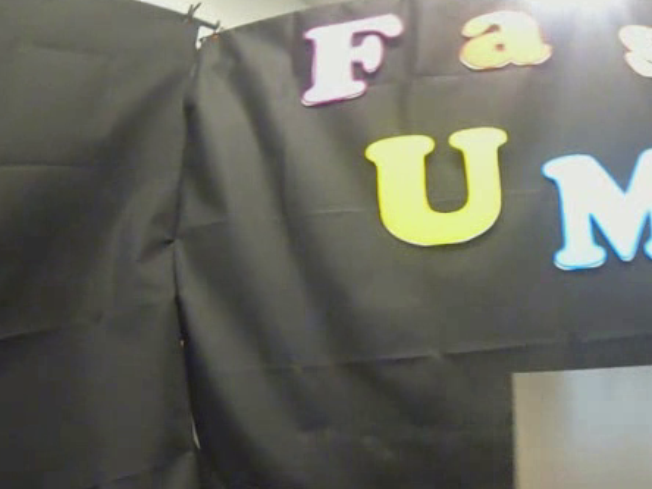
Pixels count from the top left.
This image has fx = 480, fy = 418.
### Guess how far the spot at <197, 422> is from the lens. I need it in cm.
approximately 107.2 centimeters

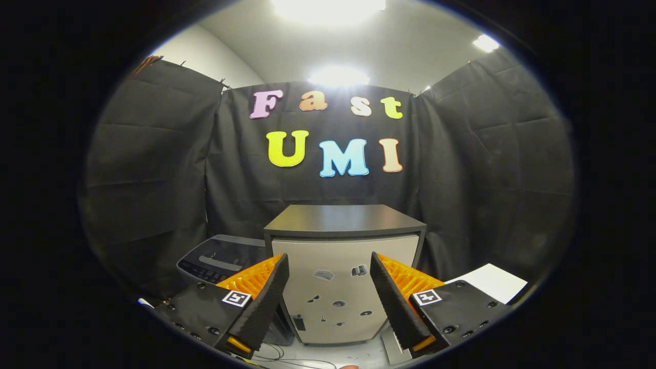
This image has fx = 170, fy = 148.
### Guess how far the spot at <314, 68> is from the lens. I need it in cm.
approximately 140.5 centimeters

